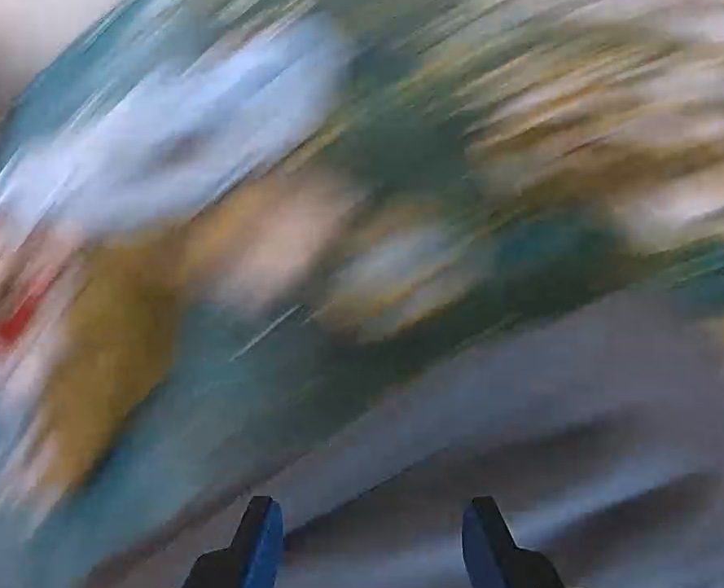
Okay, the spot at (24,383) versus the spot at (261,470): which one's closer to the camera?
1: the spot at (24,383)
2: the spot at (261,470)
2
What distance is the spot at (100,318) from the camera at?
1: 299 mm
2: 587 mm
1
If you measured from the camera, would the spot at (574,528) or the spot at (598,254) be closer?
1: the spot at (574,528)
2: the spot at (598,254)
1
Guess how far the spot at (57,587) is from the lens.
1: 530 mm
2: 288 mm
2
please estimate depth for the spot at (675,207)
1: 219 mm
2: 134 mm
1
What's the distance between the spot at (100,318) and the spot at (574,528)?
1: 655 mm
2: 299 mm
2
